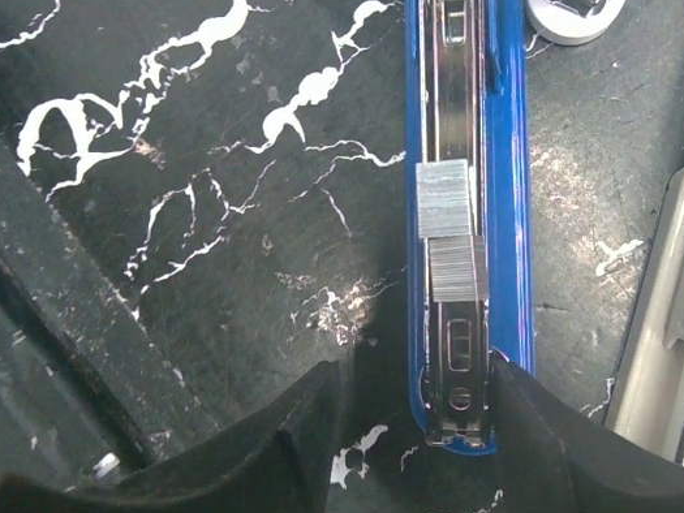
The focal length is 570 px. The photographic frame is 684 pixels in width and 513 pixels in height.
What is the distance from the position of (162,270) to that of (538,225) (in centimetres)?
11.7

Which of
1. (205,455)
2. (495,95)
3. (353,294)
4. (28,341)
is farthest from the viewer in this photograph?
(28,341)

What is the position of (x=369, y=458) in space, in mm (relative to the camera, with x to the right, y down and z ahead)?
(9, 63, 175)

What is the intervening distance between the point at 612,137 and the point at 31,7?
0.181 m

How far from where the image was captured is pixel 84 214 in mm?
191

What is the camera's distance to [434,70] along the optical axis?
129mm

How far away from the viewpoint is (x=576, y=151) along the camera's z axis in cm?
15.8

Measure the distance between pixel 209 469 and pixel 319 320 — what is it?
0.334 feet

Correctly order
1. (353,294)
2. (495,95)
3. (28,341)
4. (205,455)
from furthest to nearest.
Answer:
(28,341), (353,294), (495,95), (205,455)

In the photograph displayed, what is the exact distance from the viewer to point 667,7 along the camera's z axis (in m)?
0.151

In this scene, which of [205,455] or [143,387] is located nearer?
[205,455]

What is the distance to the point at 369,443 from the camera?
174 mm

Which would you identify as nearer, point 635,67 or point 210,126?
point 635,67

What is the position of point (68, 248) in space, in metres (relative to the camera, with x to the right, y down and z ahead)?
(-0.094, -0.003, 0.212)

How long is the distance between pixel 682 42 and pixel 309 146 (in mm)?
112

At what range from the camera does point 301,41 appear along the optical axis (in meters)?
0.174

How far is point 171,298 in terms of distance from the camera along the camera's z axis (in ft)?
0.610

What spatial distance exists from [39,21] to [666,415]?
0.220 metres

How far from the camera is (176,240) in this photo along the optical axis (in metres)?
0.185

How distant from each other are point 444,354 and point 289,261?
6.8 cm

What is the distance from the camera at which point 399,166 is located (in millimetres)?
169

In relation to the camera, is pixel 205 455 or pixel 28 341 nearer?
pixel 205 455

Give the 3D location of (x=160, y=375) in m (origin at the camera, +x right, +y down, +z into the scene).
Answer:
(-0.062, 0.042, 0.206)
